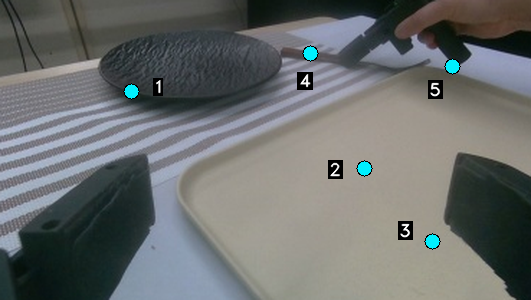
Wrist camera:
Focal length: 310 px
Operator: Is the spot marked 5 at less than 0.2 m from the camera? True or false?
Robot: False
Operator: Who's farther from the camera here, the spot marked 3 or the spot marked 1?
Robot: The spot marked 1
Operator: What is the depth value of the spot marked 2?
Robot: 0.251 m
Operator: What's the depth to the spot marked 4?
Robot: 0.450 m
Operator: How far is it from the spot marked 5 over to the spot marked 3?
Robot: 0.349 m
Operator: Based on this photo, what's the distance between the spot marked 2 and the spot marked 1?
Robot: 0.227 m
